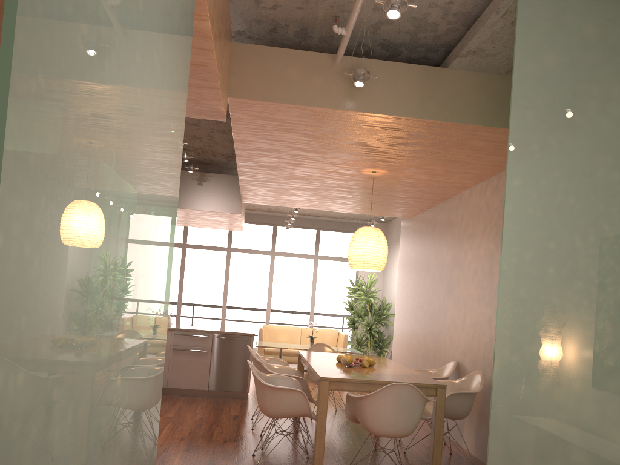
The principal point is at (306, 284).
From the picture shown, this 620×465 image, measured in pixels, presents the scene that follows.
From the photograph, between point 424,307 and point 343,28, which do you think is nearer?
point 343,28

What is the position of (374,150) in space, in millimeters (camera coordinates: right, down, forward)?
(615, -1203, 4801)

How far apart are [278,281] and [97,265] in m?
11.5

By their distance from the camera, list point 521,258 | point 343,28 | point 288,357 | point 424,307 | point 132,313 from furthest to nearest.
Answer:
point 288,357 > point 424,307 > point 343,28 > point 521,258 > point 132,313

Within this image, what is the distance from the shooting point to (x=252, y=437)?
533cm

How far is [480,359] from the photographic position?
5.33 m

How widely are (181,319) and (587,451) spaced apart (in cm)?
1032

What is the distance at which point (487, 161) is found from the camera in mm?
4864

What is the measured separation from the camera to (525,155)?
9.46ft

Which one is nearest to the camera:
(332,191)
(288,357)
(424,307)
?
(332,191)

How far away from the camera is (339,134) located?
174 inches

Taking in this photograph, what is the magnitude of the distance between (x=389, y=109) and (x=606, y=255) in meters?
1.81

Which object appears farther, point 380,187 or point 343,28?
point 380,187

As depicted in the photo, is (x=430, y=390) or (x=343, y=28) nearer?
(x=343, y=28)

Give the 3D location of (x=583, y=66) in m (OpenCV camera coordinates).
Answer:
(1.52, -1.20, 2.93)

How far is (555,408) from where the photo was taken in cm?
287

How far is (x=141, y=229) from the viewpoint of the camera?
1.36m

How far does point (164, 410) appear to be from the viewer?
244 inches

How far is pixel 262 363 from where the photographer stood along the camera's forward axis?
502 cm

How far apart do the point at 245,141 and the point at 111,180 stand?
3.96 metres

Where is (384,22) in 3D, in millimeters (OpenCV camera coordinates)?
(551, -1847, 3762)

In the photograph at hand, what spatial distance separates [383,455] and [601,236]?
9.74 feet

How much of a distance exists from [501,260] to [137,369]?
6.87ft
